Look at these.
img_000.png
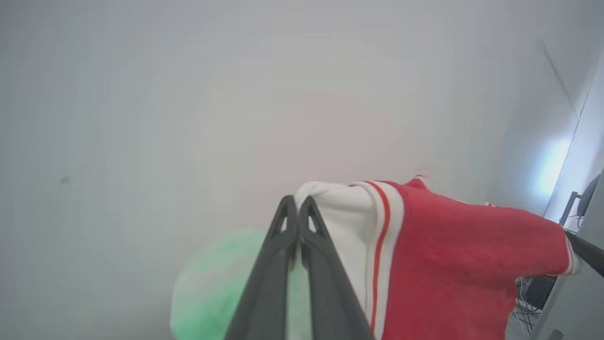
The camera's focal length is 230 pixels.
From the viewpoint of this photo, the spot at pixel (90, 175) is 7.5 in away.
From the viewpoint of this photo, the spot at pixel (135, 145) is 8.0 in away.
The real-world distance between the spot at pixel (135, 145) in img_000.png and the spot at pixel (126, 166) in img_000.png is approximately 0.8 in.
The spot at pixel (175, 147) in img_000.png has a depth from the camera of 8.6 in.
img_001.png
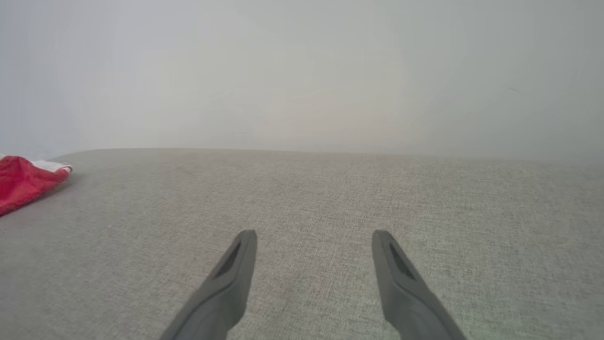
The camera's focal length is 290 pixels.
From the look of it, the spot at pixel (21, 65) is 26.6 in from the camera.
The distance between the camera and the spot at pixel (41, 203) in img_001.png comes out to 12.1 in.
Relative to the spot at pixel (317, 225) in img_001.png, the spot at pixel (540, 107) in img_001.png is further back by 6.7 in.
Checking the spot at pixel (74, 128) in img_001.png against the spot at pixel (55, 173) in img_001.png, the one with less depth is the spot at pixel (55, 173) in img_001.png.
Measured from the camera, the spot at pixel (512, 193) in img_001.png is 7.7 in away.
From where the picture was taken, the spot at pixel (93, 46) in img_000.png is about 8.4 in away.
